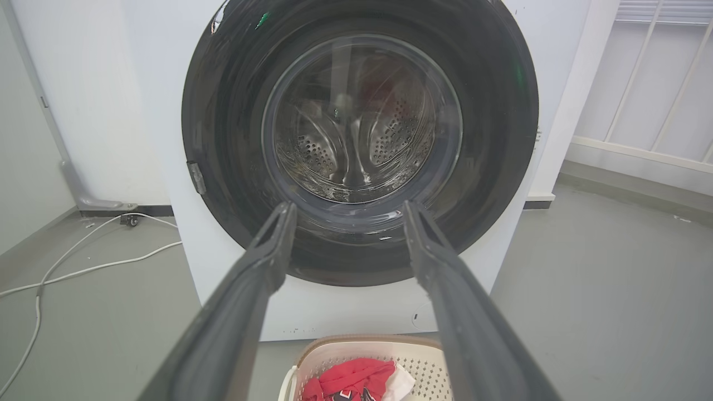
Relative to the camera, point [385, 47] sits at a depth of 14.2 inches.
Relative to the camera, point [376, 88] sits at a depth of 16.3 inches.
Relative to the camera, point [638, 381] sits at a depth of 22.3 inches.
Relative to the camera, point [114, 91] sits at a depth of 34.0 inches.
